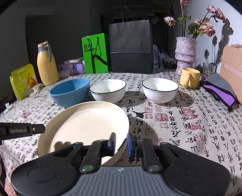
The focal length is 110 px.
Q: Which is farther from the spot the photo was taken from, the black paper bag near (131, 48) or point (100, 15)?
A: point (100, 15)
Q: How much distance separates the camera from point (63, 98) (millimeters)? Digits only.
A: 299
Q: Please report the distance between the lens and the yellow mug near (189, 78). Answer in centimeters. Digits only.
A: 40.6
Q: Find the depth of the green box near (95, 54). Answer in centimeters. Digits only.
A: 66.4
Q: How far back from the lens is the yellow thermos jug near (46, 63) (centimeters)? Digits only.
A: 58.4
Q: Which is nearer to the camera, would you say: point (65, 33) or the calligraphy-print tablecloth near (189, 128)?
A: calligraphy-print tablecloth near (189, 128)
